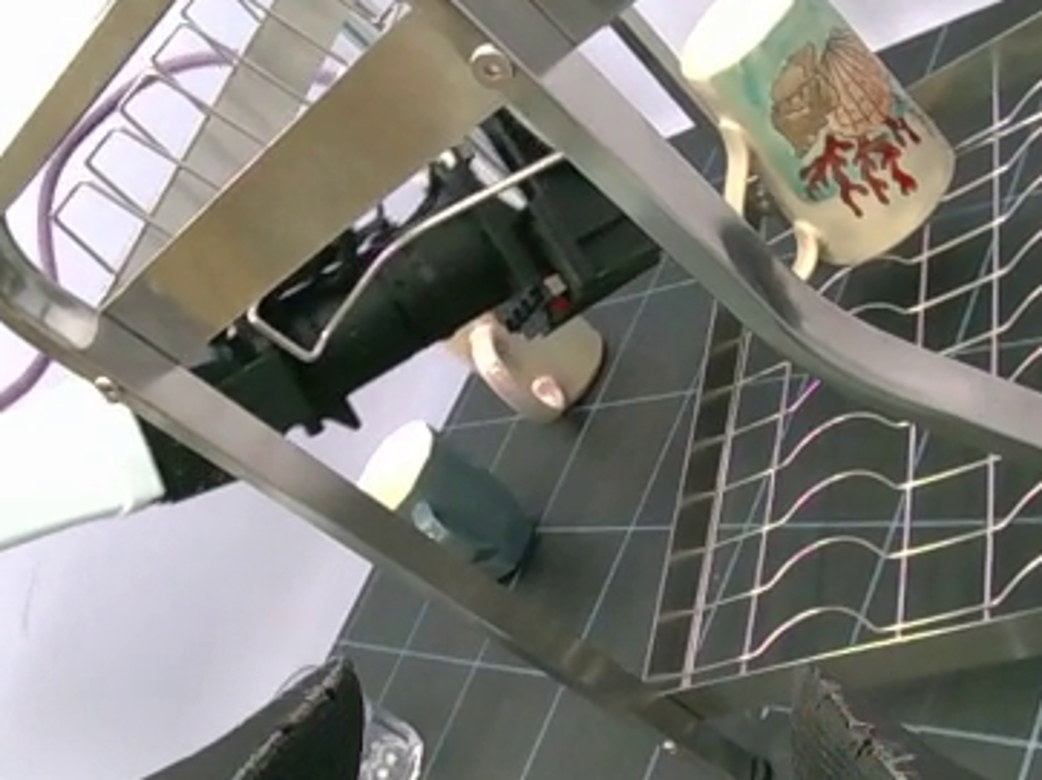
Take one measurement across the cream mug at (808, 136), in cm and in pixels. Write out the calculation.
Real span: about 15.7 cm
Opposite edges: (706, 15), (900, 244)
Span in pixels = sqrt((900 - 706)^2 + (244 - 15)^2) = 300 px
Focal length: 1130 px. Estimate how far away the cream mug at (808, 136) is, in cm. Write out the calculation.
Depth = focal length * real span / span in pixels = 1130 * 15.7 / 300 = 59.1 cm
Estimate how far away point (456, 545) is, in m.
0.77
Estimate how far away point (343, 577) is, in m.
1.03
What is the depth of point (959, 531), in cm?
54.8
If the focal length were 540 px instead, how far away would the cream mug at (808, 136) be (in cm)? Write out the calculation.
Depth = focal length * real span / span in pixels = 540 * 15.7 / 300 = 28.3 cm
